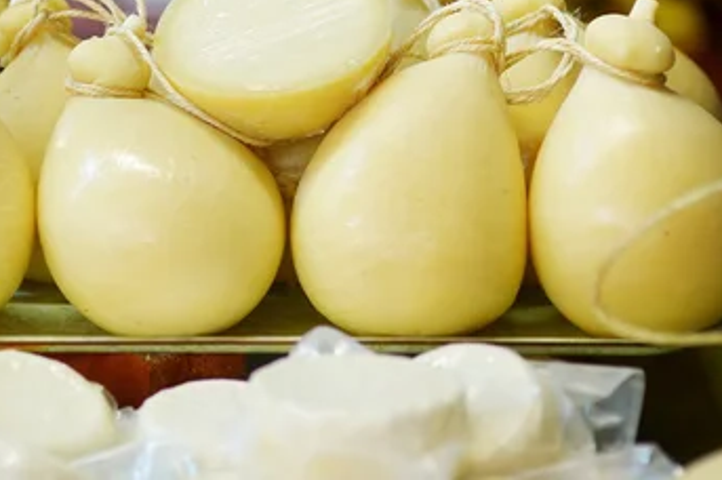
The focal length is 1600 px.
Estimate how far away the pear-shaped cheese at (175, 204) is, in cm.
106.9
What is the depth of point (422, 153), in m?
1.05
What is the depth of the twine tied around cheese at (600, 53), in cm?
112.5
